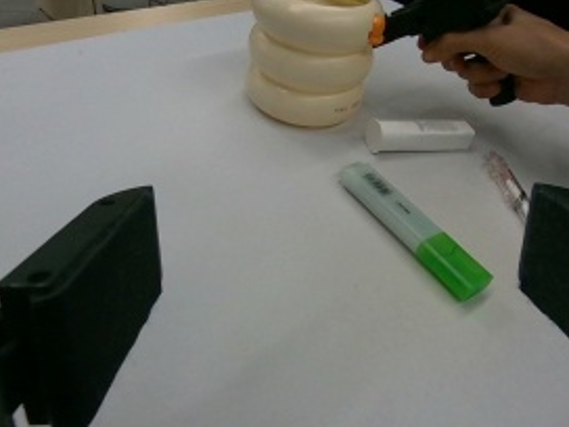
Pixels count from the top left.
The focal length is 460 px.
Prompt: Estimate the camera's range to the pen at pixel (436, 250).
A: 267 millimetres
B: 455 millimetres
C: 776 millimetres
Response: A: 267 millimetres

Prompt: Length of the pen at pixel (436, 250)?
A: 31 millimetres
B: 116 millimetres
C: 60 millimetres
D: 16 millimetres
Response: B: 116 millimetres

Prompt: Judging by the image, how wide do you think the pen at pixel (436, 250) is?
A: 22 millimetres
B: 44 millimetres
Response: A: 22 millimetres

